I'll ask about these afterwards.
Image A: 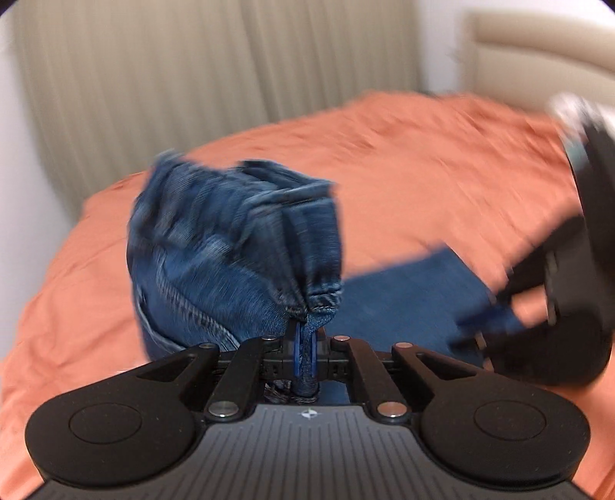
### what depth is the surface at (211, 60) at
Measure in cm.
120.7 cm.

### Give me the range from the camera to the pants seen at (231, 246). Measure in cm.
12.9 cm.

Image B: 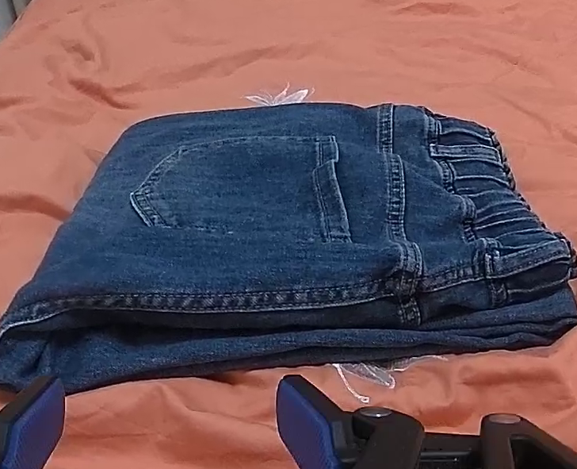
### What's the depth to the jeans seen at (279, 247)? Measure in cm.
30.5 cm.

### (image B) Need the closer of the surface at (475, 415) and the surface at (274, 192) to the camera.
The surface at (475, 415).

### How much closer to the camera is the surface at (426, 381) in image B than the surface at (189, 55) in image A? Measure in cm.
85.1 cm.

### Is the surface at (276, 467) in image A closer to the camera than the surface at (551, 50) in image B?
Yes.

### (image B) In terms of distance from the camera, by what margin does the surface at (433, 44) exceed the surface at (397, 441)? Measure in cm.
58.9 cm.

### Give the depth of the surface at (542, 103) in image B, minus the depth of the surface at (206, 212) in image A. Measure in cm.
43.7 cm.

